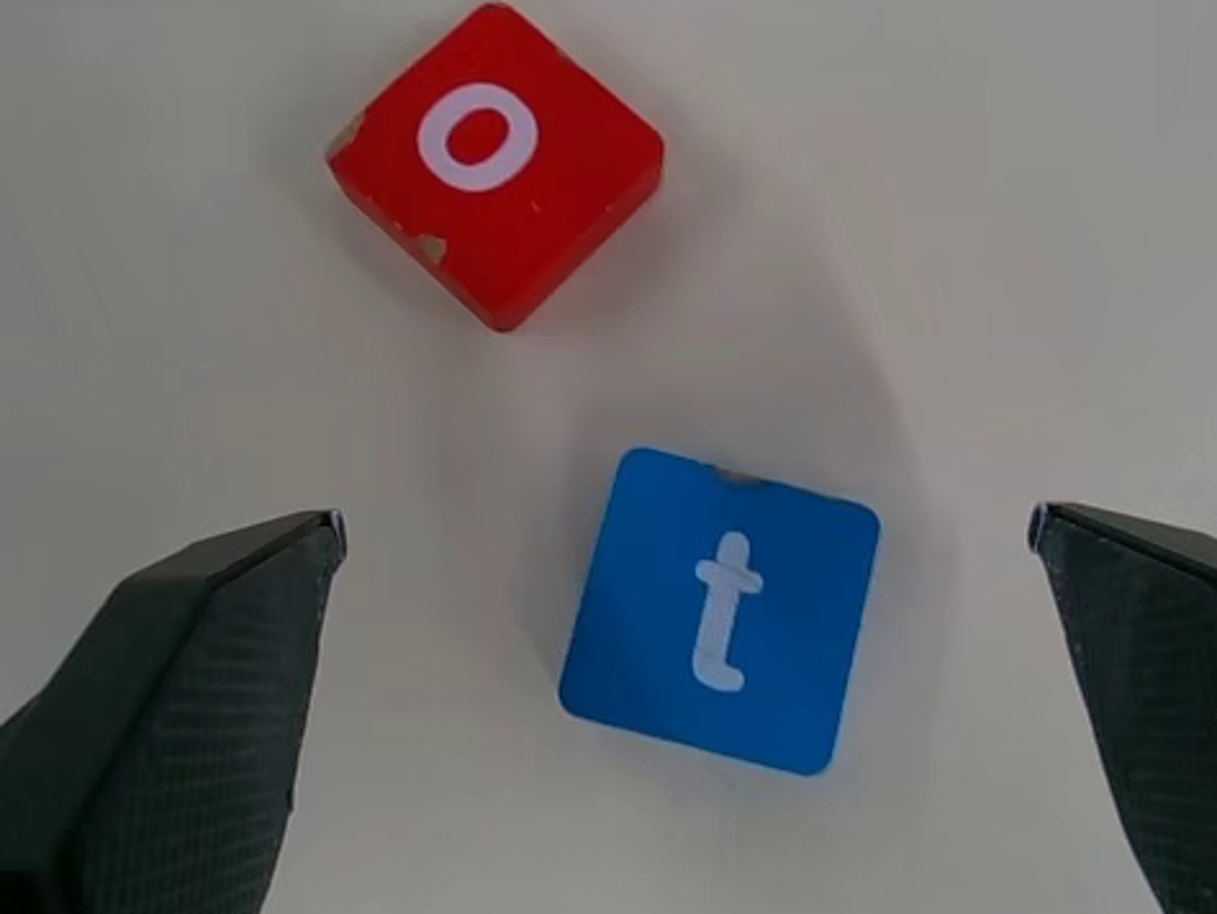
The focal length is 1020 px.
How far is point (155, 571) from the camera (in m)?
0.08
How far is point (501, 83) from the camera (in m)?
0.13
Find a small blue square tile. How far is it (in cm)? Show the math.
Location: (727, 581)
Endpoints: (588, 576), (853, 645)
Size in pixels = sqrt((853 - 588)**2 + (645 - 576)**2) = 274 px
Physical size ~ 3.2 cm
Depth = focal length * physical size / size in pixels = 1020 * 3.2 / 274 = 11.9 cm
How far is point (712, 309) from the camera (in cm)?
14.1
